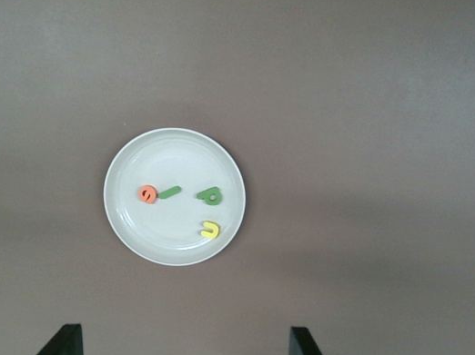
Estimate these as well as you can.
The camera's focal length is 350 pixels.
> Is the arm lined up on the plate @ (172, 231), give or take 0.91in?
No.
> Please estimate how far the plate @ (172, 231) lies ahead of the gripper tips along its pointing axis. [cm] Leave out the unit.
36.2
